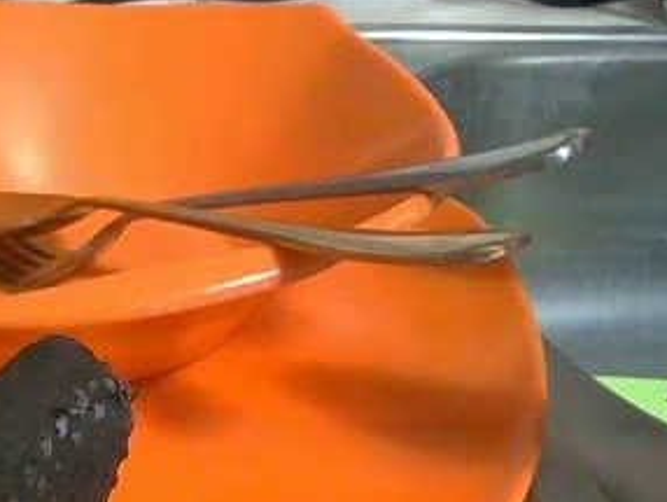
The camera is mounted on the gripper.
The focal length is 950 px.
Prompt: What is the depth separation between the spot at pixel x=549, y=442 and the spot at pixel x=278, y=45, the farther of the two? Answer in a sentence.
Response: It's 7.9 cm farther away.

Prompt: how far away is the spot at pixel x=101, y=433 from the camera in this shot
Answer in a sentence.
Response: The camera is 9.3 cm from the spot at pixel x=101, y=433.

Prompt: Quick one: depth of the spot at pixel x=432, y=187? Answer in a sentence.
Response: It's roughly 18.5 cm from the lens.

